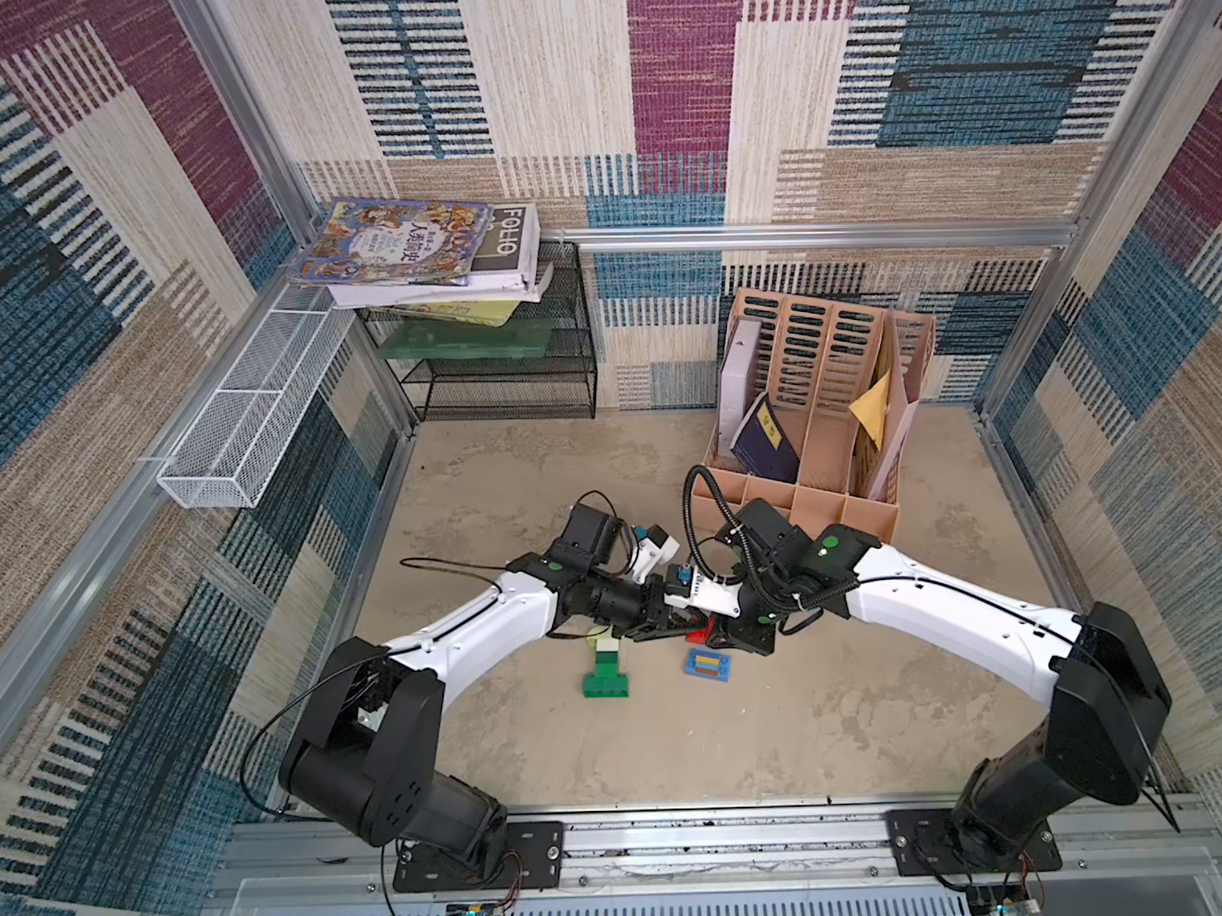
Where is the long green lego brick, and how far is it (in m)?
(595, 687), 0.865 m
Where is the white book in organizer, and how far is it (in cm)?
(740, 369), 99.7 cm
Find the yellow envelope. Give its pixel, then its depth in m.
(870, 409), 0.879 m
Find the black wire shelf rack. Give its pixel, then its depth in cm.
(454, 366), 116.9 cm
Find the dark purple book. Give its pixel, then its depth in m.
(762, 444), 1.043 m
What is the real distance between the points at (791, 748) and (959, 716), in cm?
24.4
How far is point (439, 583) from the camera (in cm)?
59.2
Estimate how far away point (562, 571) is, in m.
0.66
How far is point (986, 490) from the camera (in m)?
1.12
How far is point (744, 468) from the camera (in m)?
0.99
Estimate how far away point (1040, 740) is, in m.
0.47
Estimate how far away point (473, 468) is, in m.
1.15
